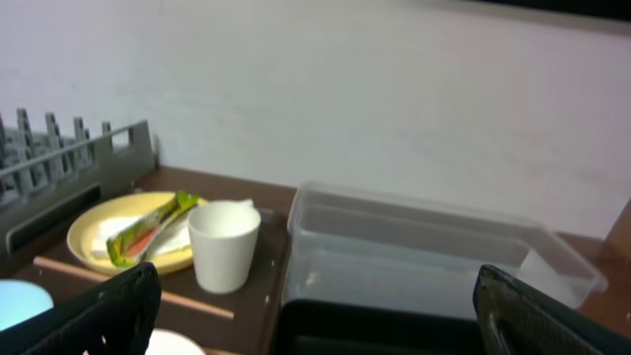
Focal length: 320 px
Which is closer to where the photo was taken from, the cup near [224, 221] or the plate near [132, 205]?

the cup

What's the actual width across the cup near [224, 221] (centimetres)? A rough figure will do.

about 7cm

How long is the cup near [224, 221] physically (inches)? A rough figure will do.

about 4in

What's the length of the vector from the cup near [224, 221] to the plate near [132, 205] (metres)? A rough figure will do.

about 0.20m

